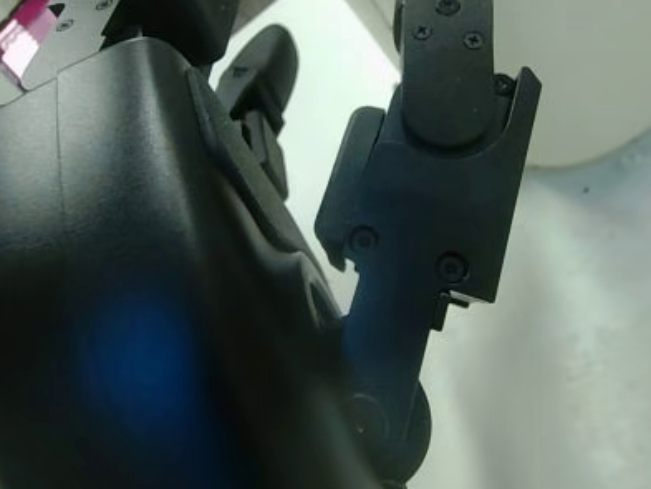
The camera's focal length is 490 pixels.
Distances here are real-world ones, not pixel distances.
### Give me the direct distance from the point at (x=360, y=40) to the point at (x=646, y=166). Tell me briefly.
roughly 268 mm

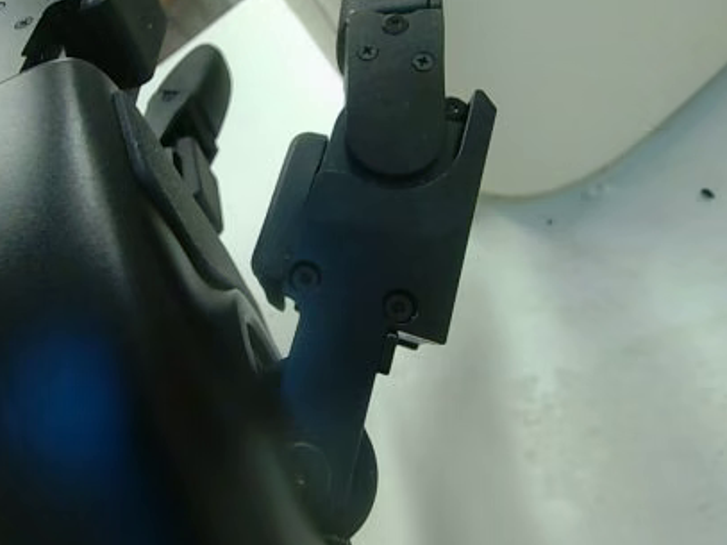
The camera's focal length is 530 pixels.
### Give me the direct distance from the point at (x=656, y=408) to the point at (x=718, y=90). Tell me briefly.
roughly 113 mm

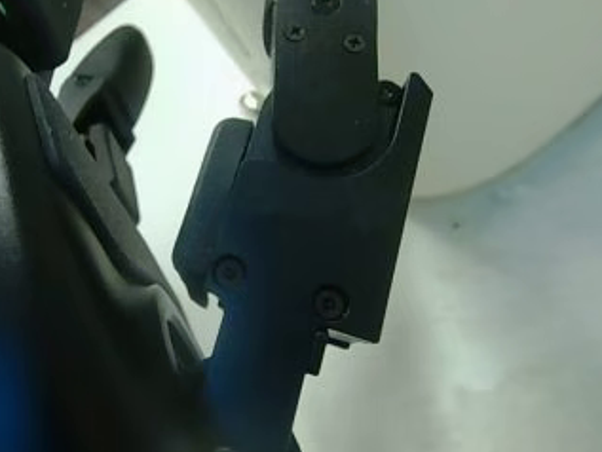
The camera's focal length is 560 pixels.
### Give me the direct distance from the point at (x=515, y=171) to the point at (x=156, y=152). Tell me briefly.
roughly 222 mm

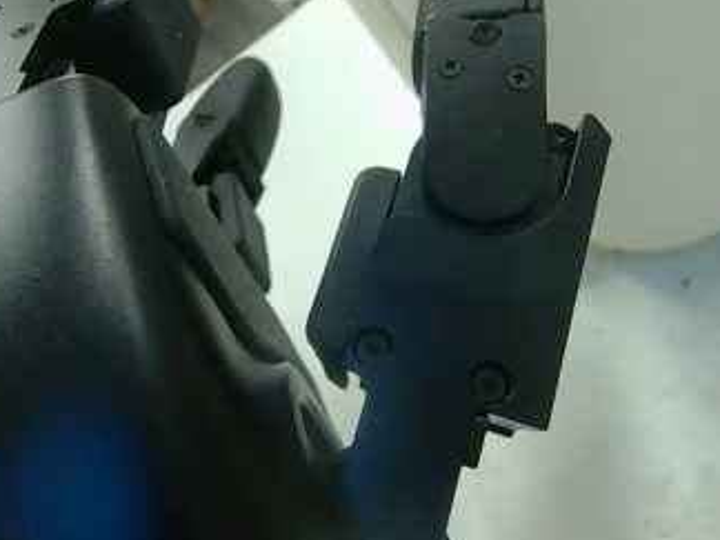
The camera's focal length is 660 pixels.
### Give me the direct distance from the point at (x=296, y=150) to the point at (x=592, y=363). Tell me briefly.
roughly 278 mm

